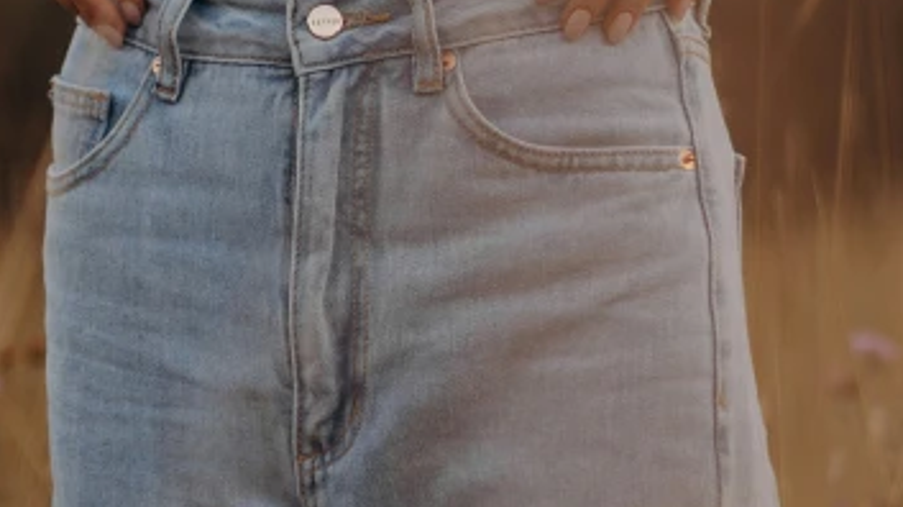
The direct distance between the belt loop seen at [172, 34] and the jeans waistband seen at [354, 8] works out to 9 centimetres.
From where the picture was taken, the belt loop seen at [172, 34] is about 144 centimetres away.
